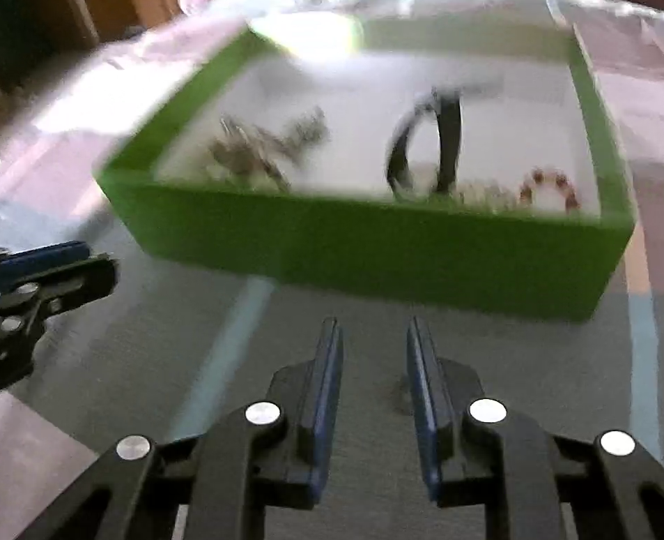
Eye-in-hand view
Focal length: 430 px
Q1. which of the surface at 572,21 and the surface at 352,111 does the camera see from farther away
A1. the surface at 572,21

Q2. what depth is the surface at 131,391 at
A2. 213 millimetres

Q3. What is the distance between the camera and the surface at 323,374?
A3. 97 millimetres

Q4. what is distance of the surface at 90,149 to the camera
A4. 391 millimetres

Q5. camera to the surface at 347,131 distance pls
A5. 313 millimetres

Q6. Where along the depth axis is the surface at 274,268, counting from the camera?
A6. 229 millimetres

